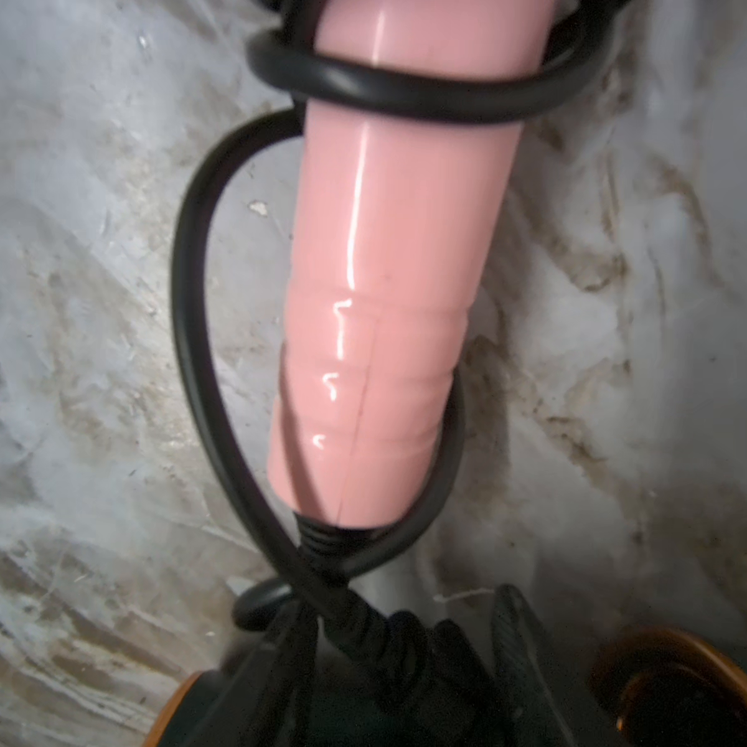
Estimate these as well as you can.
1. Please tell me the depth of the pink handle as seen from the camera.
It's about 62 millimeters away.
2. Which way should you move, and how far in each direction, so you point directly at the pink handle?
The move is 2 millimeters left and 83 millimeters up.
